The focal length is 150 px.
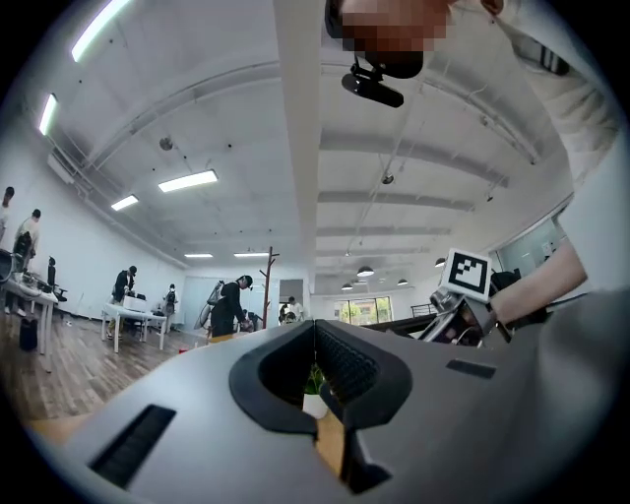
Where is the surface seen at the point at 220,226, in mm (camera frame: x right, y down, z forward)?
(-3116, -752, 4415)

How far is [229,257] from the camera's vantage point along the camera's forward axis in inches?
220.36

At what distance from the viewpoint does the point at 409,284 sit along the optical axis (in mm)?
6480

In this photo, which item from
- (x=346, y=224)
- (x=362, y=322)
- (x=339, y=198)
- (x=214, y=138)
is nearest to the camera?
(x=214, y=138)

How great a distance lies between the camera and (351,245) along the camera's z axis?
5643mm

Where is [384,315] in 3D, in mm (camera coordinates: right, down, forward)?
(3164, 2985, 6037)

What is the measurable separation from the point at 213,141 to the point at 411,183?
4.303 meters

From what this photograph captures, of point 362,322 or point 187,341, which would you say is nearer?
point 187,341

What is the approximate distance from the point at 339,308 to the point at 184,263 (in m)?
6.751

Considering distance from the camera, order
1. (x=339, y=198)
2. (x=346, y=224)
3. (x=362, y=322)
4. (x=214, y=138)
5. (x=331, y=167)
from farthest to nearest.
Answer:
(x=362, y=322) > (x=346, y=224) > (x=339, y=198) > (x=331, y=167) > (x=214, y=138)

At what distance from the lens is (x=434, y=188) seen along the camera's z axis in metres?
3.121

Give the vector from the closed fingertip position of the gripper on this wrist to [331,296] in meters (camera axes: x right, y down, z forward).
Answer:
(0.749, 2.065, 6.344)

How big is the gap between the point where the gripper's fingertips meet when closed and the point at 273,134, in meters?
2.861

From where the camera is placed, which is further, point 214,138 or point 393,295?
point 393,295

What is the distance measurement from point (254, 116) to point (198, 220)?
371.5 cm

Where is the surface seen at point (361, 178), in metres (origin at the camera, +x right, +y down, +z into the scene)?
(1.058, -1.586, 3.053)

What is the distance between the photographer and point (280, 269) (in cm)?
565.8

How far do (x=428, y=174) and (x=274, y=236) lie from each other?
4.949 metres

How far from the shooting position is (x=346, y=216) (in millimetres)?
4270

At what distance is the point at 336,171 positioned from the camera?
2906mm

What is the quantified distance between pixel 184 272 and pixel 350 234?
686.2cm

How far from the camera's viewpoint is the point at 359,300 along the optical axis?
20.843 feet

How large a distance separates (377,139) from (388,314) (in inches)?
261.65

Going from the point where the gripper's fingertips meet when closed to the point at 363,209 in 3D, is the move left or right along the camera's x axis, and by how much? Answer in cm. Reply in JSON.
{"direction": "right", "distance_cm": 137.2}

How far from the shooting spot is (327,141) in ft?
7.150

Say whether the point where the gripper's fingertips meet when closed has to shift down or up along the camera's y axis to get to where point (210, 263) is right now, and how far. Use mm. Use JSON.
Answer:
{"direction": "down", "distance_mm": 516}

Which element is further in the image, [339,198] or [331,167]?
[339,198]
